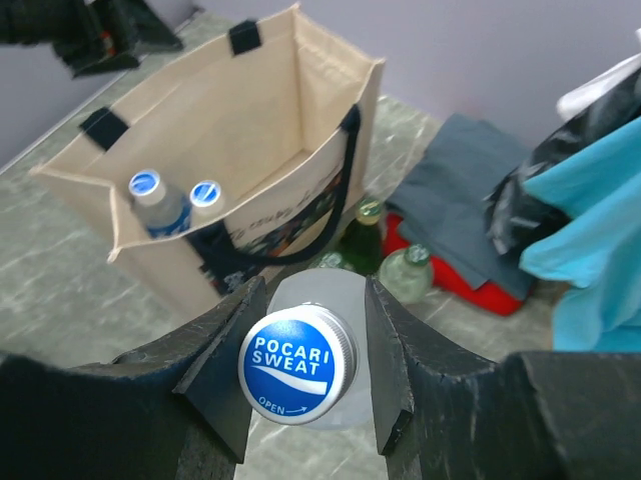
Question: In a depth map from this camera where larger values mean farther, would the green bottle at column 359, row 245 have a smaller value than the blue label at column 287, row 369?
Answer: No

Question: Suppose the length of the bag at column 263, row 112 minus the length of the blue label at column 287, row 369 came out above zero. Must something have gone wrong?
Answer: No

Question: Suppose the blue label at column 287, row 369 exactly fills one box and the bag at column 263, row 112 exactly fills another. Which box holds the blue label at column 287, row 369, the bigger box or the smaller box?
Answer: The smaller box

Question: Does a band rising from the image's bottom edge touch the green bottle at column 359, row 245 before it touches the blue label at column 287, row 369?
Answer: No

